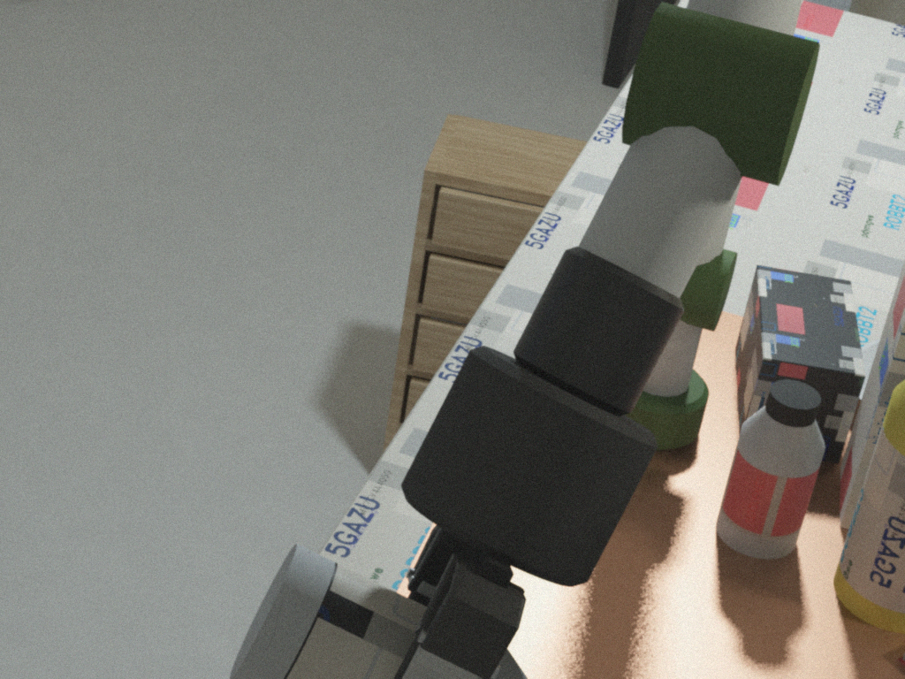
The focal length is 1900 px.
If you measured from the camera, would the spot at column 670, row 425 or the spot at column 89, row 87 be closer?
the spot at column 670, row 425
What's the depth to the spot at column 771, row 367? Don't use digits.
one hundred twenty centimetres
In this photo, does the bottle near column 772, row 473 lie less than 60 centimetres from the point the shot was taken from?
nope
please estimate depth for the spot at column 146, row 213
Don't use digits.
three hundred eight centimetres
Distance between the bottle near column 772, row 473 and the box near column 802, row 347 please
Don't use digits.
fourteen centimetres
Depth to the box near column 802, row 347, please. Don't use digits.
one hundred twenty-two centimetres
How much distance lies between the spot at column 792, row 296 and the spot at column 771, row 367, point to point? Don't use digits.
nine centimetres
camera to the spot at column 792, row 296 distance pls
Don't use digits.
one hundred twenty-seven centimetres
